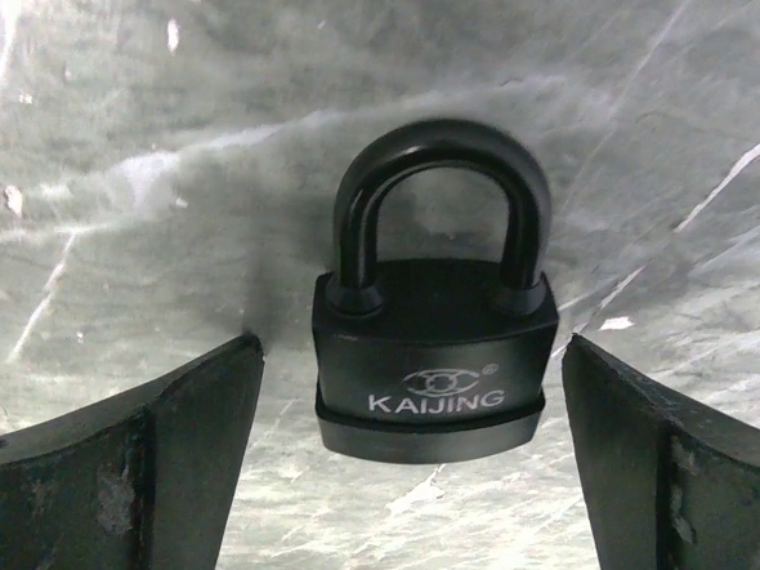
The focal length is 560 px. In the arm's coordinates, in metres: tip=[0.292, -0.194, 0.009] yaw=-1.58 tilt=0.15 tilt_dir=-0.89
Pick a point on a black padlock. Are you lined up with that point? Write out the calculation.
Black padlock: pixel (432, 326)
Going straight down, the gripper lands at: (409, 343)
Error right in the picture ≈ 0.004 m
Error up in the picture ≈ 0.028 m
Picture right, in the arm's axes = (cos(yaw), sin(yaw)) = (cos(-1.58), sin(-1.58)) = (-0.009, -1.000)
Picture up, in the arm's axes = (-sin(yaw), cos(yaw)) = (1.000, -0.009)
Move = error right * picture right + error up * picture up = 0.004 * (-0.009, -1.000) + 0.028 * (1.000, -0.009) = (0.028, -0.004) m
Goal = tip + move = (0.292, -0.194) + (0.028, -0.004) = (0.320, -0.198) m
Length of the move = sqrt(0.028^2 + (-0.004)^2) = 0.028 m
Lined up (within 0.02 m)? 0.028 >= 0.02, so no
